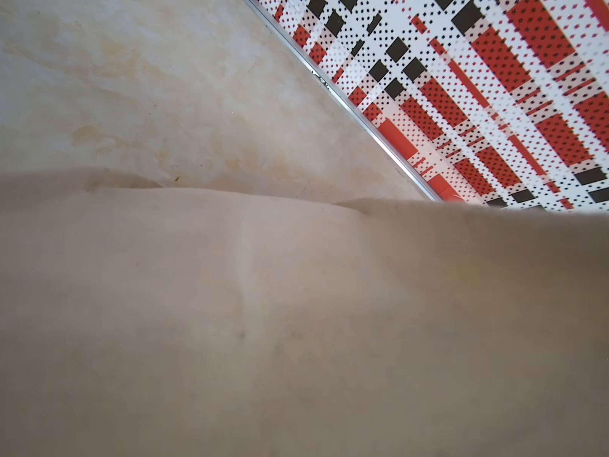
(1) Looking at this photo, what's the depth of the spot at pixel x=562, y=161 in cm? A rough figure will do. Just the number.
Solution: 31
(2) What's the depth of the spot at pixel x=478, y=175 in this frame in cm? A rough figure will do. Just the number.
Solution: 38
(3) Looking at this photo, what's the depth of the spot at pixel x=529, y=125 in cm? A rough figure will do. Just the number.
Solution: 30
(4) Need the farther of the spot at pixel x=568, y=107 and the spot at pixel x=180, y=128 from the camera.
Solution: spot at pixel x=568, y=107
